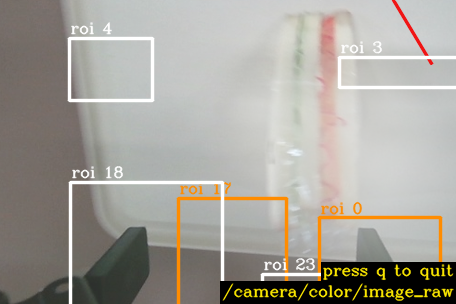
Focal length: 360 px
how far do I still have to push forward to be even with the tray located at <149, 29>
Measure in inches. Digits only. 4.8
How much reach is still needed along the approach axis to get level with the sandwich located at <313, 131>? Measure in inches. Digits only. 1.4
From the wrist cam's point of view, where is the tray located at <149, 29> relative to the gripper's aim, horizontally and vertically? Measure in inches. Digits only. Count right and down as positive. -3.4, -3.9
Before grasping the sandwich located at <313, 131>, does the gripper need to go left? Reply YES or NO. NO
